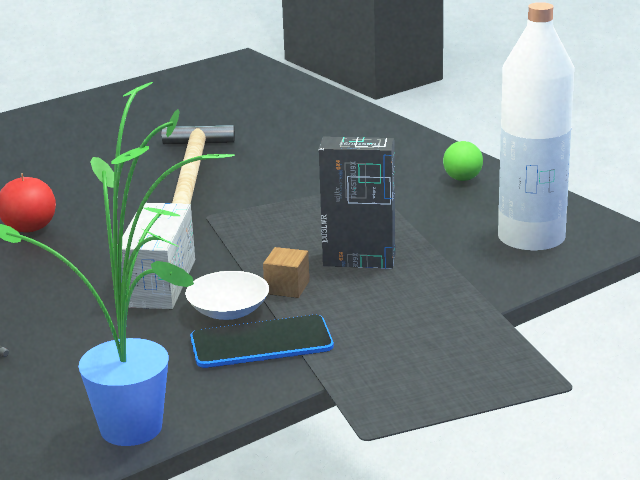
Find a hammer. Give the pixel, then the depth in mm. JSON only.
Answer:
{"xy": [194, 149], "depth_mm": 2045}

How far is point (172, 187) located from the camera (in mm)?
1987

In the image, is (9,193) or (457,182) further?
(457,182)

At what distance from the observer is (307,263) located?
169.9 cm

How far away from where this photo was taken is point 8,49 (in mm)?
4753

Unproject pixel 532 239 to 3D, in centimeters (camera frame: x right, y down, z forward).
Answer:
(27.2, -0.1, 176.9)

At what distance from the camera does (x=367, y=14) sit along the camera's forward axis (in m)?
4.109

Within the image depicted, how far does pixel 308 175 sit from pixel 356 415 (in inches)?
24.65

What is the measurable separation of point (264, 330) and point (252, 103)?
0.755 m

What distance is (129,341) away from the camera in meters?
1.445

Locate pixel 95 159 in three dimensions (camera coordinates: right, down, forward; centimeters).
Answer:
(-22.8, -8.2, 140.1)

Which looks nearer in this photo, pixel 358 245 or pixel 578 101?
pixel 358 245

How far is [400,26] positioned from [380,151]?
255.5 cm

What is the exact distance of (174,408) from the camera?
1.478 m

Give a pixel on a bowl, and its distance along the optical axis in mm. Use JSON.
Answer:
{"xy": [227, 294], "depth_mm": 1687}

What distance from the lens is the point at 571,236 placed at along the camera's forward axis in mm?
1807

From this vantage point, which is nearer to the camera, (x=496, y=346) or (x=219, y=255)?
(x=496, y=346)

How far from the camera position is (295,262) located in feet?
5.474

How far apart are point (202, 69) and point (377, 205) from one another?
0.821 m
